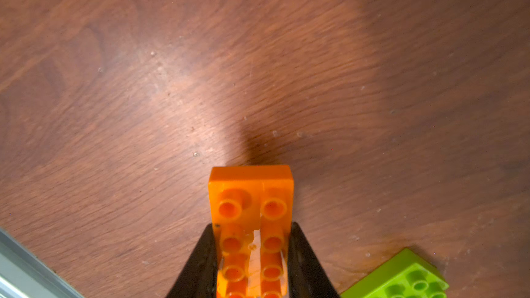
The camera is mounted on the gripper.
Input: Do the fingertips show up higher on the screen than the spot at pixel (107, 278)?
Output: Yes.
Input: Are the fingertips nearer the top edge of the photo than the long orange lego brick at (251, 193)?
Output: No.
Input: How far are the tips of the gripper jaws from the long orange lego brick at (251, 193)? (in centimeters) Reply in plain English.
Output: Something like 2.9 cm.
